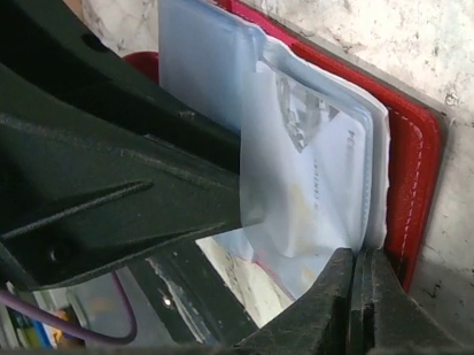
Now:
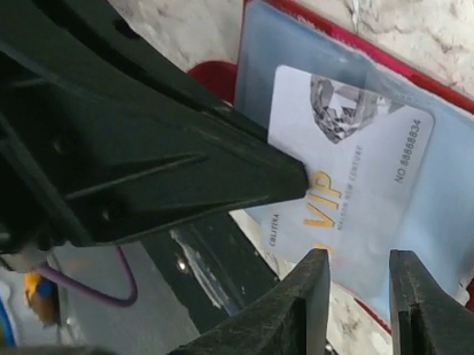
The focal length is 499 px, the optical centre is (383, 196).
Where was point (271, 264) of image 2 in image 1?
[238, 296]
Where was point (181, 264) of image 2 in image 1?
[167, 301]
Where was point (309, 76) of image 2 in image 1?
moved
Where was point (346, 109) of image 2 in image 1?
moved
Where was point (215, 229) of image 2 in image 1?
[190, 261]
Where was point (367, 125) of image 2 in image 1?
moved
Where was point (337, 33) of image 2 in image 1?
moved
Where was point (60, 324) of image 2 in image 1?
out of view
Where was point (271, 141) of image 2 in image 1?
moved
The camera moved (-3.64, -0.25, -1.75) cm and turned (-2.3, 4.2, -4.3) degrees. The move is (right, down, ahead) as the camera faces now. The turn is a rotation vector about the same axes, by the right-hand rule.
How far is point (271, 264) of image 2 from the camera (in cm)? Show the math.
Match in image 1: (238, 296)
Lens distortion: small
With the camera's turn undone = (238, 296) rotated by (2.3, -4.2, 4.3) degrees = (192, 265)
Shift in x = 192 − 271 = -79 px
Pixels from centre = 192 − 383 = -191 px
Depth = (focal length × move right − pixels from centre × move ahead) ÷ shift = (499 × (-3.64) − (-191) × (-1.75)) ÷ (-79) = (-1816.36 − 334.25) ÷ (-79) = -2150.61 ÷ (-79) = 27.2 cm
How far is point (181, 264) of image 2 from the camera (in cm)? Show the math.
Match in image 1: (167, 301)
Lens distortion: small
With the camera's turn undone = (167, 301) rotated by (2.3, -4.2, 4.3) degrees = (117, 265)
Shift in x = 117 − 181 = -64 px
Pixels from centre = 117 − 383 = -266 px
Depth = (focal length × move right − pixels from centre × move ahead) ÷ shift = (499 × (-3.64) − (-266) × (-1.75)) ÷ (-64) = (-1816.36 − 465.5) ÷ (-64) = -2281.86 ÷ (-64) = 35.7 cm
